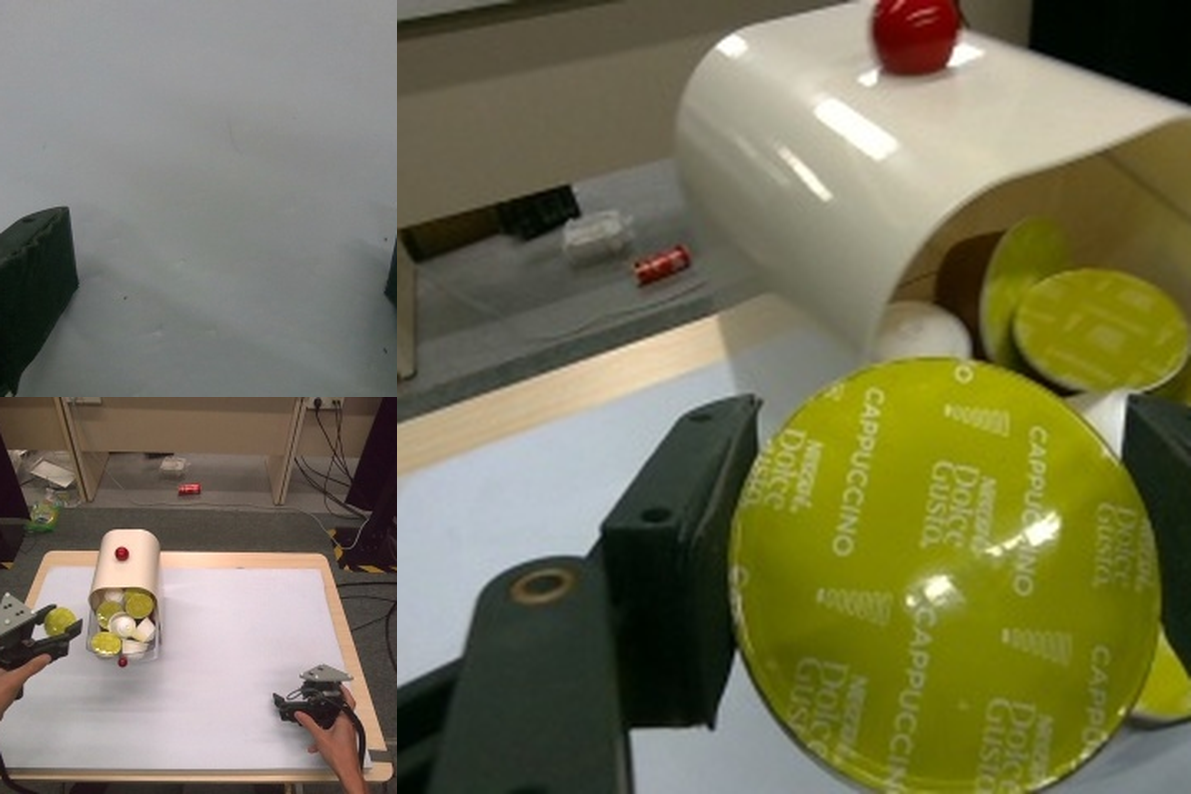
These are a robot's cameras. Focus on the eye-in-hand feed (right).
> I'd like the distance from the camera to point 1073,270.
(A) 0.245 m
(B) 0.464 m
(A) 0.245 m
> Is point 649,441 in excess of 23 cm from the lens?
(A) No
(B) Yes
(B) Yes
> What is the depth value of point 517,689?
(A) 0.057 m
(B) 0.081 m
(A) 0.057 m
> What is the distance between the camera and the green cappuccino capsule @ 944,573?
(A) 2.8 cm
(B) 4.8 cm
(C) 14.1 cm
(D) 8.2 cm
(D) 8.2 cm
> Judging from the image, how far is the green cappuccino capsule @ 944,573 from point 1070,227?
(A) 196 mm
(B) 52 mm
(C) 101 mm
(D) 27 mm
(A) 196 mm
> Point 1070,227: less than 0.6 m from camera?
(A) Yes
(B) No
(A) Yes
